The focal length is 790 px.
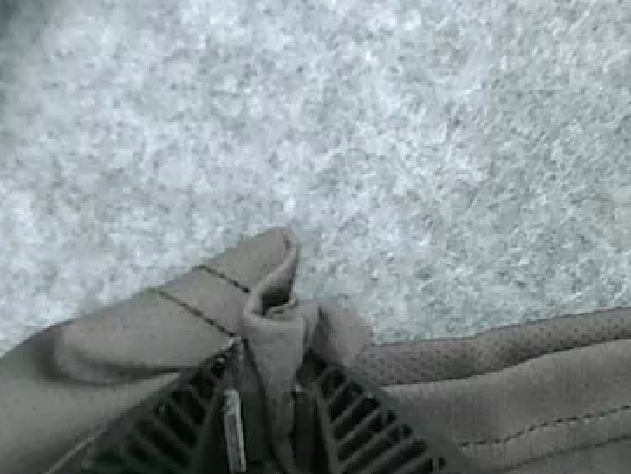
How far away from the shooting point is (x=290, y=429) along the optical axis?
0.12 metres

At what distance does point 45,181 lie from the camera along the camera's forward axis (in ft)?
0.39

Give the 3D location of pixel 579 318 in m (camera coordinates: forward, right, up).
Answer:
(0.137, 0.046, -0.014)

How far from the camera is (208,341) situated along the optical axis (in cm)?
12.0

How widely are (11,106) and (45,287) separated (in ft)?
0.09

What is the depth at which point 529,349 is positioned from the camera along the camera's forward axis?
0.436 feet

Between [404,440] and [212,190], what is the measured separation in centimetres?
4.9

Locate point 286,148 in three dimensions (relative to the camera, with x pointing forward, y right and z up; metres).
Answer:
(0.125, -0.005, 0.014)

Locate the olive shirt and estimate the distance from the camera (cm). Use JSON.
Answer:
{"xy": [585, 460], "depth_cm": 13.6}

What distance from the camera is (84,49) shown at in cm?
11.6

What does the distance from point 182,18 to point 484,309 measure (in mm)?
69

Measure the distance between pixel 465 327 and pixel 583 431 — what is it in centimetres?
2.6

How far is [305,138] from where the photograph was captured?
125 millimetres

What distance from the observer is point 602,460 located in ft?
0.45

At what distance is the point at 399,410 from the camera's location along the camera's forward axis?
0.11 metres
